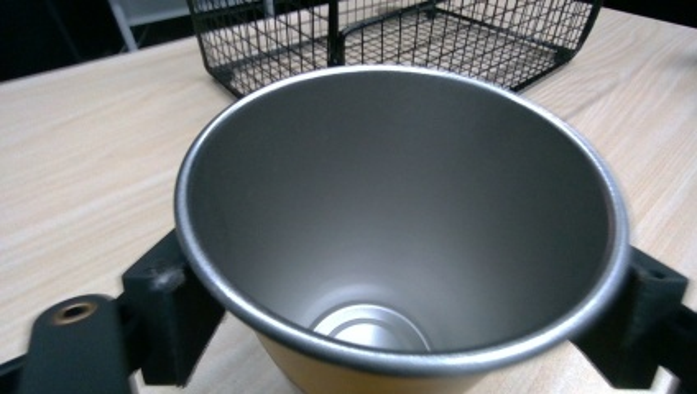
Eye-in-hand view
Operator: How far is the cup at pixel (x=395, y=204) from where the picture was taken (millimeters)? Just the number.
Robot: 135
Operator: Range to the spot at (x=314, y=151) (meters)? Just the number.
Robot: 0.113
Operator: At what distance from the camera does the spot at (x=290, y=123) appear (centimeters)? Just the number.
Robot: 10.0
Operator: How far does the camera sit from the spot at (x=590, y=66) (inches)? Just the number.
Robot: 14.6
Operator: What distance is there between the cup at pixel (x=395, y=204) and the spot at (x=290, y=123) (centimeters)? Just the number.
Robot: 5.4
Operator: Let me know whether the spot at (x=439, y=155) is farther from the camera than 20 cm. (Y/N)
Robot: N
